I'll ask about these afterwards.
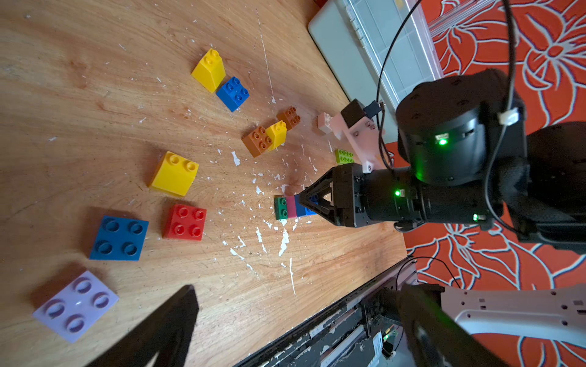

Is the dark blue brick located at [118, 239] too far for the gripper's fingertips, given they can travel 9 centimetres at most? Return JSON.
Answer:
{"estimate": true}
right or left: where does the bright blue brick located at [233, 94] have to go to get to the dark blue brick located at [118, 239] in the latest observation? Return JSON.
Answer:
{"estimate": "left"}
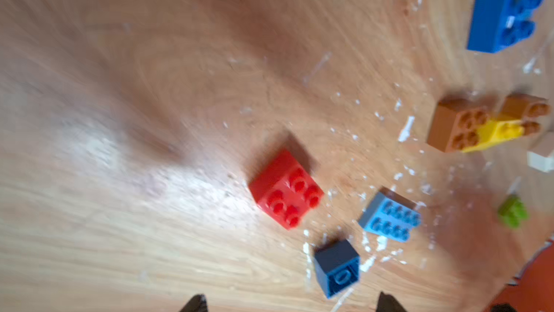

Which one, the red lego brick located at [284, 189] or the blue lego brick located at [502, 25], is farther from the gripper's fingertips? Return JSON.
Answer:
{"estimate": "blue lego brick"}
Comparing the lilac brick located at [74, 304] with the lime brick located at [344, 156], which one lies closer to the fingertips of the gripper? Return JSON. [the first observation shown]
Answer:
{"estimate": "lilac brick"}
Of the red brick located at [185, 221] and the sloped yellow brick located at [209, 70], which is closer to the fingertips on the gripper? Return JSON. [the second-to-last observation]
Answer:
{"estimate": "red brick"}
